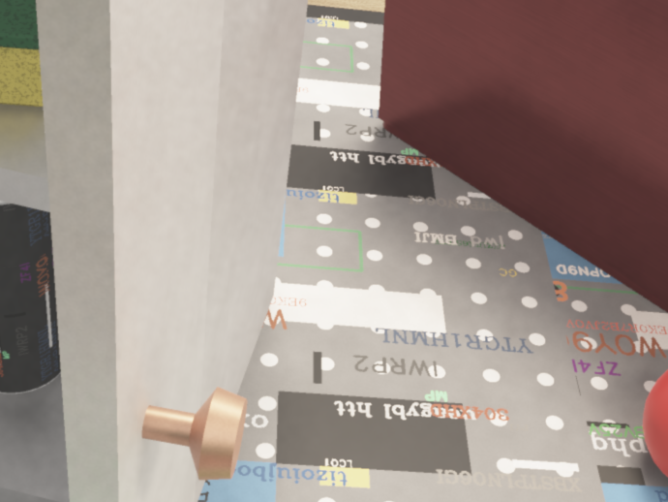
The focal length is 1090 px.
The vector from the can at 7,296 to the laptop at 577,114 has a length of 34.9 cm.
The surface at 641,178 lies at a distance from the surface at 137,172 of about 45.9 cm.
The picture puts the laptop at 577,114 at a depth of 65.8 cm.
The straight-line distance between the surface at 115,301 and the surface at 142,434 is 8.1 cm.
In camera coordinates, the can at 7,296 has a depth of 51.4 cm.
